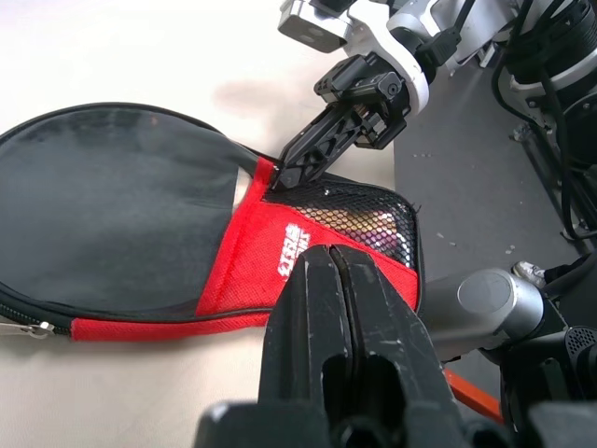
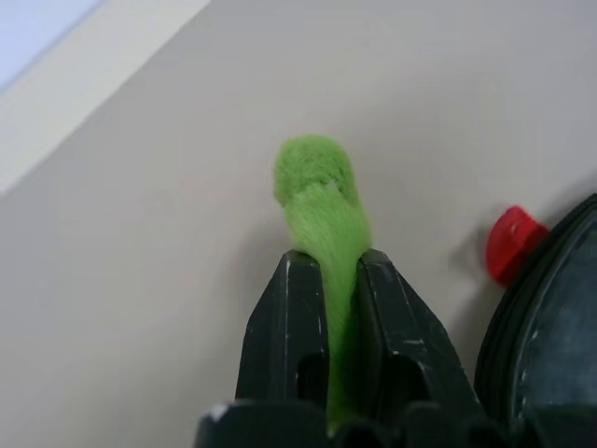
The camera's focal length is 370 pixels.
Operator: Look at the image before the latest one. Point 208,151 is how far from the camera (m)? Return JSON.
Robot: {"answer_m": 0.249}
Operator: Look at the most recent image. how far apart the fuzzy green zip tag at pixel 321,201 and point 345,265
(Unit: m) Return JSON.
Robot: {"answer_m": 0.018}
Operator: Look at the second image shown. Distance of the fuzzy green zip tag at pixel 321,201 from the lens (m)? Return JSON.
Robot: {"answer_m": 0.092}
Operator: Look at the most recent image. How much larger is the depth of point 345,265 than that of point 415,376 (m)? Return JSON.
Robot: {"answer_m": 0.022}
